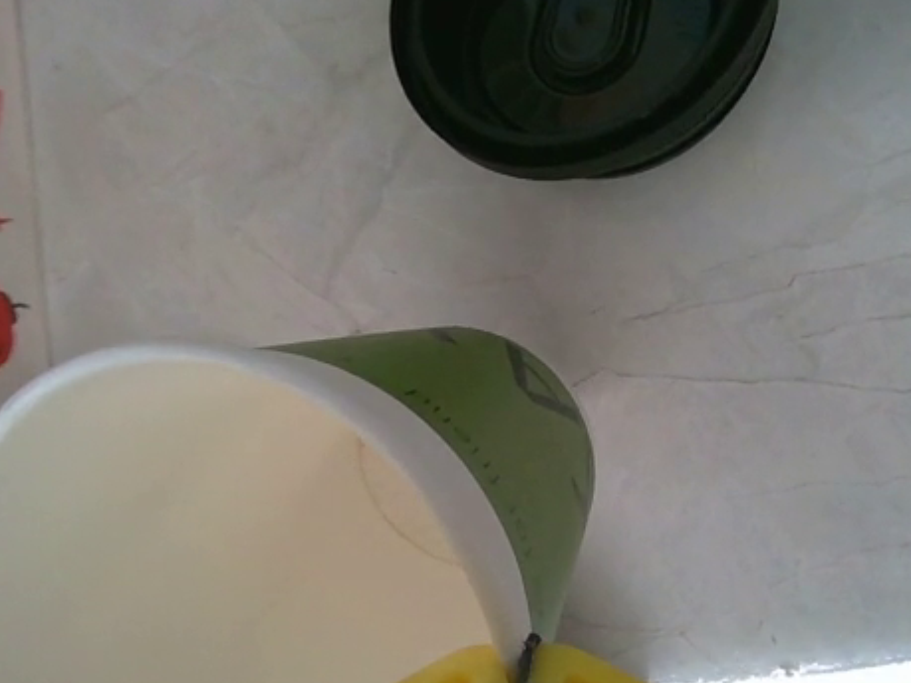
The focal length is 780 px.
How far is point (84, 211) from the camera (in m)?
0.290
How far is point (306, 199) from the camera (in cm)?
26.1
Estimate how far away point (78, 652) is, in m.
0.123
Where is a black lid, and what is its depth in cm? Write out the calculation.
Pixel: (566, 48)
Edges: (393, 48), (765, 48)
Size in pixels = 765 − 393 = 372 px
Real size ≈ 9.0 cm
Distance = focal length × real size ÷ size in pixels = 780 × 9.0 ÷ 372 = 18.9 cm
